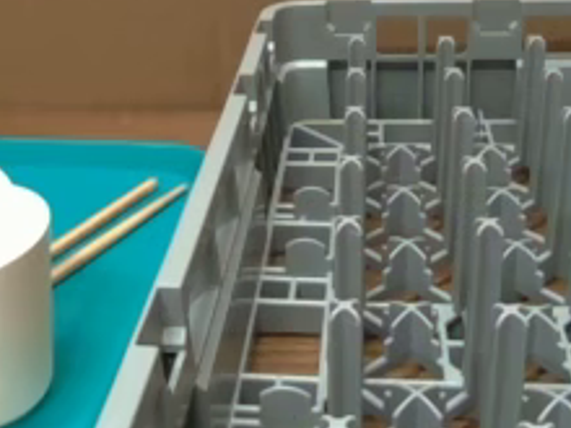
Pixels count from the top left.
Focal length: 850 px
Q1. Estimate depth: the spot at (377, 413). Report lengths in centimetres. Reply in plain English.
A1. From where the picture was taken, the spot at (377, 413) is about 34.8 centimetres away.

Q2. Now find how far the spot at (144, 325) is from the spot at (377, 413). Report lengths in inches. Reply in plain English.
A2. In the real scene, the spot at (377, 413) and the spot at (144, 325) are separated by 5.1 inches, point to point.

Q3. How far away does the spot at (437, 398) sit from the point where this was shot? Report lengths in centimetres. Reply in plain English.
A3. The camera sees the spot at (437, 398) at a depth of 35.0 centimetres.

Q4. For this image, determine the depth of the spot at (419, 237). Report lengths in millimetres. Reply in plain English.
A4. The range from the camera to the spot at (419, 237) is 454 millimetres.

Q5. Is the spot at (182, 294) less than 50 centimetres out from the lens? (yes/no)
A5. Yes

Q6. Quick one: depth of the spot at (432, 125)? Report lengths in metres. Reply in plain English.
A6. The camera is separated from the spot at (432, 125) by 0.565 metres.

